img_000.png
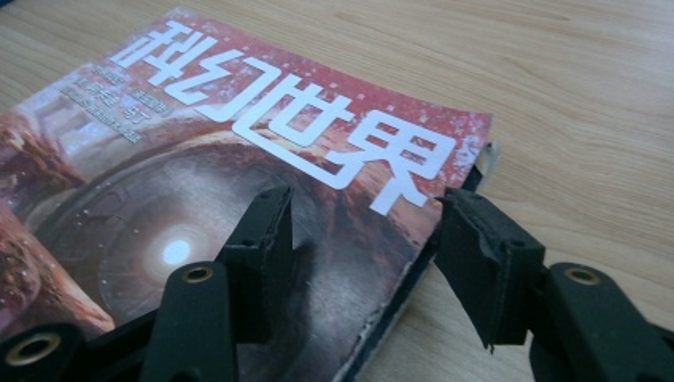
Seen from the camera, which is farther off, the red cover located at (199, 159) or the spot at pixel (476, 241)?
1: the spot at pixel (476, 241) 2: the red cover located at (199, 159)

2

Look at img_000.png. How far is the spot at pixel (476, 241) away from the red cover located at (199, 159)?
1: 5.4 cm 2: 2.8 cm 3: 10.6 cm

3

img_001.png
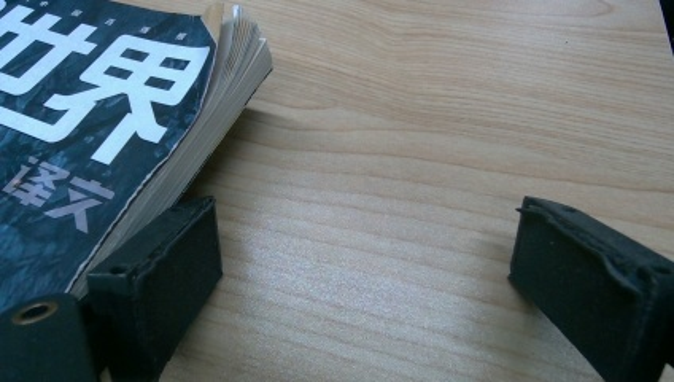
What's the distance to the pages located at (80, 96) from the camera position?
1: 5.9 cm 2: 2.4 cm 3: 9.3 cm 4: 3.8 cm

3

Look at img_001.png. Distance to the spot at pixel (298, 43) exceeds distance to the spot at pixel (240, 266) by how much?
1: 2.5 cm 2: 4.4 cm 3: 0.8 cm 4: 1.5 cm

2

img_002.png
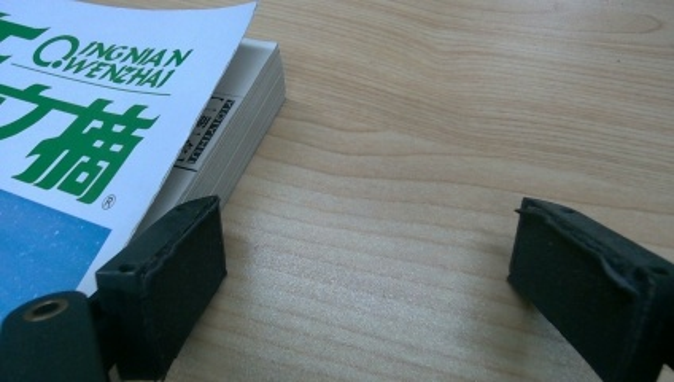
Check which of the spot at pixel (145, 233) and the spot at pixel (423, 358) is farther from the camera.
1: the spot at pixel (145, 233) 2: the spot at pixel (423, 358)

2

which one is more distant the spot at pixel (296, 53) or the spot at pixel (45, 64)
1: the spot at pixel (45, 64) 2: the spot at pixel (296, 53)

2

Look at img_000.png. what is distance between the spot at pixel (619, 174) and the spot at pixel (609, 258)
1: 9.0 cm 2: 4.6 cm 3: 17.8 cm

2

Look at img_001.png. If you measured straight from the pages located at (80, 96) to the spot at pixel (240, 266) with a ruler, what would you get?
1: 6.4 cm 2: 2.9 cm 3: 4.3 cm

1

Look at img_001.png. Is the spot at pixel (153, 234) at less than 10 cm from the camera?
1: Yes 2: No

1

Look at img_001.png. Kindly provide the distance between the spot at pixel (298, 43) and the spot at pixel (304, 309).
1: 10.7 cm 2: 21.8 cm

1

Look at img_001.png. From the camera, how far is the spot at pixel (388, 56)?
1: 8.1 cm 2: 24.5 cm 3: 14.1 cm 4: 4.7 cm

3

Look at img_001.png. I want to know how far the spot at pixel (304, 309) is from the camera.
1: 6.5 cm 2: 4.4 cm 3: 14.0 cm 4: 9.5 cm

4

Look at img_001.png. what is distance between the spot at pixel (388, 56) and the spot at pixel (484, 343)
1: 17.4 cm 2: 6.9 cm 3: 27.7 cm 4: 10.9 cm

4

